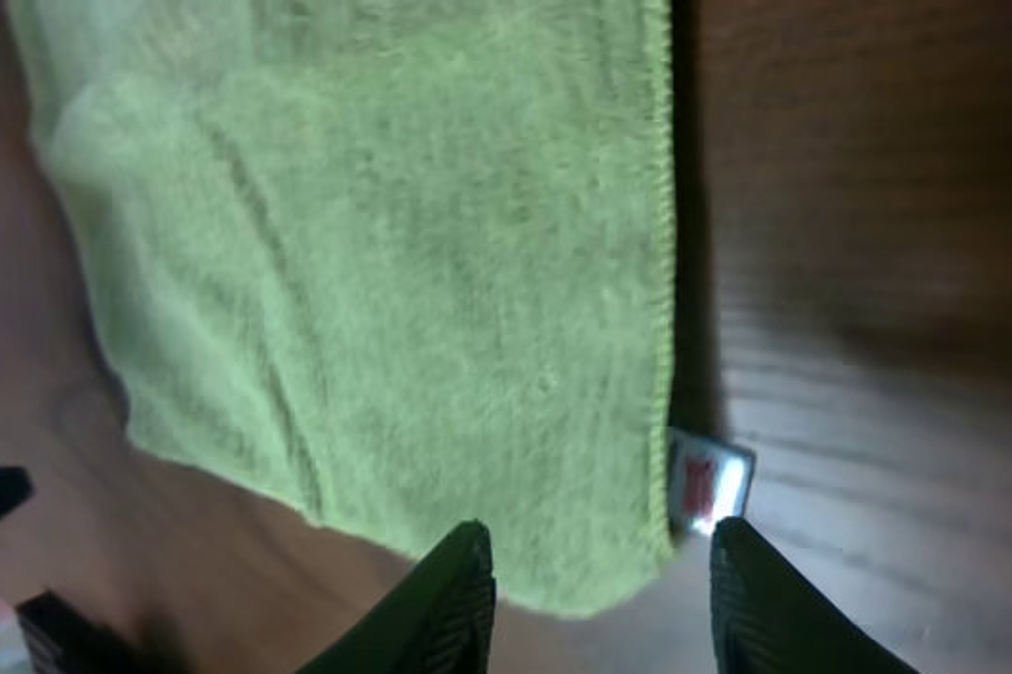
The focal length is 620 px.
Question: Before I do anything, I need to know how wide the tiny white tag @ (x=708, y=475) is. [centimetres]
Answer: around 2 centimeters

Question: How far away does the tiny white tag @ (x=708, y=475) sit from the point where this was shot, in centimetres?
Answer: around 14 centimeters

